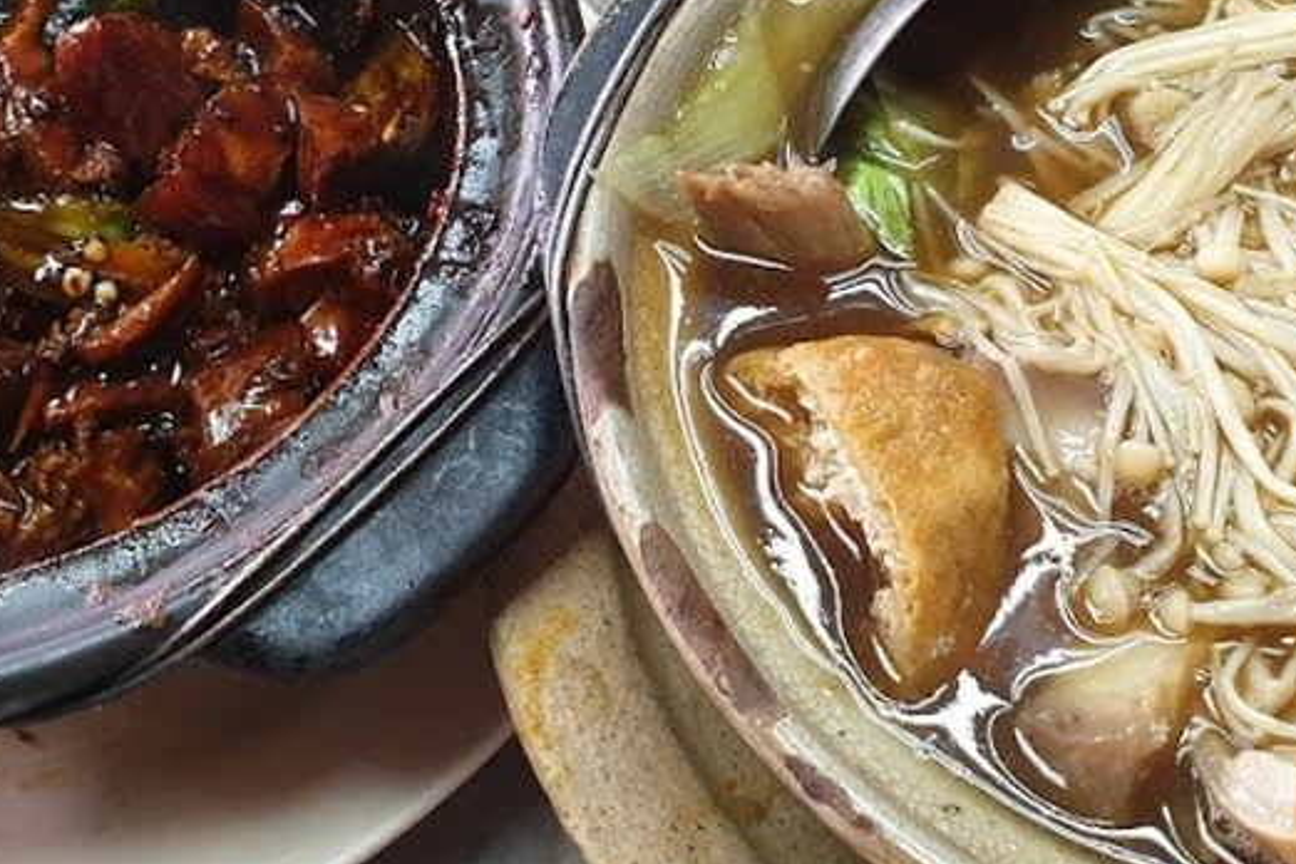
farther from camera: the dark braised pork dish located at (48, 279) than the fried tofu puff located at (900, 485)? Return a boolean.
True
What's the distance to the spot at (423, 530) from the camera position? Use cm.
Maybe 26.6 centimeters.
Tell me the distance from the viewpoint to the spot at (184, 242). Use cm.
The depth is 33.4 centimeters.
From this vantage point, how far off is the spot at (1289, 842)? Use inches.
Roughly 9.5 inches from the viewpoint.
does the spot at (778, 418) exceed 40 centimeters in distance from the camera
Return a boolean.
False
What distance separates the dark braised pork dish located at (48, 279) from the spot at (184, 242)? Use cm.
It comes to 2.1 centimeters.
